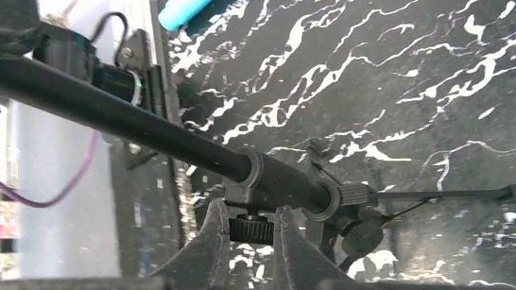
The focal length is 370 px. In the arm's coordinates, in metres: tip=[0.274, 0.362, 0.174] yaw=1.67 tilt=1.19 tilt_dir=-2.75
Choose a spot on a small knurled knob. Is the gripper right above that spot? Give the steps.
Small knurled knob: pixel (254, 229)
Going straight down, the gripper lands at: (303, 220)
Gap right in the image ≈ 0.008 m (measured parallel to the ground, though from here the point appears left of the landing spot)
Gap up in the image ≈ -0.007 m
Image right, in the arm's axes = (cos(yaw), sin(yaw)) = (cos(1.67), sin(1.67)) = (-0.099, 0.995)
Image up, in the arm's axes = (-sin(yaw), cos(yaw)) = (-0.995, -0.099)
Move = gap right * image right + gap up * image up = 0.008 * (-0.099, 0.995) + (-0.007) * (-0.995, -0.099) = (0.006, 0.009) m
New position = tip + move = (0.274, 0.362) + (0.006, 0.009) = (0.280, 0.371) m
Length of the move = sqrt(0.006^2 + 0.009^2) = 0.011 m
Lined up (within 0.02 m)? 0.011 < 0.02, so yes
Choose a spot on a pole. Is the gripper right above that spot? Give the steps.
Pole: pixel (146, 127)
Going straight down, the gripper lands at: (303, 220)
Gap right in the image ≈ 0.006 m (measured parallel to the ground, though from here the point appears left of the landing spot)
Gap up in the image ≈ 0.019 m
Image right, in the arm's axes = (cos(yaw), sin(yaw)) = (cos(1.67), sin(1.67)) = (-0.099, 0.995)
Image up, in the arm's axes = (-sin(yaw), cos(yaw)) = (-0.995, -0.099)
Move = gap right * image right + gap up * image up = 0.006 * (-0.099, 0.995) + 0.019 * (-0.995, -0.099) = (-0.019, 0.004) m
New position = tip + move = (0.274, 0.362) + (-0.019, 0.004) = (0.255, 0.366) m
Length of the move = sqrt((-0.019)^2 + 0.004^2) = 0.019 m
Lined up (within 0.02 m)? 0.019 < 0.02, so yes
